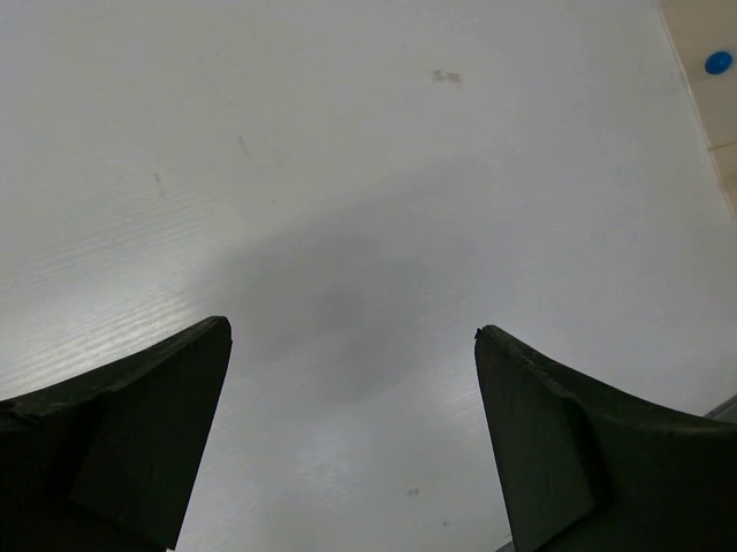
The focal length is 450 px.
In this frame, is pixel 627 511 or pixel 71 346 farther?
pixel 71 346

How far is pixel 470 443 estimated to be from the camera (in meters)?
0.37

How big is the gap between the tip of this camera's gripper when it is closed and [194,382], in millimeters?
51

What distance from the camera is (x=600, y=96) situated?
411 millimetres

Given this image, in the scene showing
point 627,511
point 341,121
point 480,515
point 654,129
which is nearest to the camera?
point 627,511

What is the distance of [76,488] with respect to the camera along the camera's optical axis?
0.242ft

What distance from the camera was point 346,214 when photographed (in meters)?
0.34

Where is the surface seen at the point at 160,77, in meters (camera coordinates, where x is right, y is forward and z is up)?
(-0.144, 0.310, 0.141)

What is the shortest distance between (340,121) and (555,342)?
26.0cm

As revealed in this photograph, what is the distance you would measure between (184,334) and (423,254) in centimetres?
25.5

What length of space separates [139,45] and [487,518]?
0.45 m

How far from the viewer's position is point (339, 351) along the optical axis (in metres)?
0.34

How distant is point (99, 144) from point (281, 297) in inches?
6.25

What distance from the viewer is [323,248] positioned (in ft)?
1.11

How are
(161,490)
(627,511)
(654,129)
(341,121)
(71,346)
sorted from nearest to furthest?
1. (627,511)
2. (161,490)
3. (71,346)
4. (341,121)
5. (654,129)

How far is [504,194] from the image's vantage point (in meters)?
0.38

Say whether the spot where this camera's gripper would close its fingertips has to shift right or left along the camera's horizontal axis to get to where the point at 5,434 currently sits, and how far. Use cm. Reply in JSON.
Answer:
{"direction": "left", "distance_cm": 4.2}

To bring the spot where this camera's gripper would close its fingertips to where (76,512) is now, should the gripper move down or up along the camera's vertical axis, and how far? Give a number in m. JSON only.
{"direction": "down", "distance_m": 0.022}

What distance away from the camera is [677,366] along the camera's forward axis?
43.3cm

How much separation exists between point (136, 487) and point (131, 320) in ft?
0.79

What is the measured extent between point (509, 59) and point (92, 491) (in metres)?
0.42

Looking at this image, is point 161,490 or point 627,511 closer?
point 627,511

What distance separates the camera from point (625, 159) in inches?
16.45

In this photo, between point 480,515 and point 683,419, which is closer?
point 683,419

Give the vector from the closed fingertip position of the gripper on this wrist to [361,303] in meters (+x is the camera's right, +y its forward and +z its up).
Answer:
(0.000, 0.198, -0.001)

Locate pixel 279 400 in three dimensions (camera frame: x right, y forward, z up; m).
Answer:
(-0.065, 0.330, -0.088)

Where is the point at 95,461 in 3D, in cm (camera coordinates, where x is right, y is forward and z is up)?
(-4.8, 7.8, -3.2)
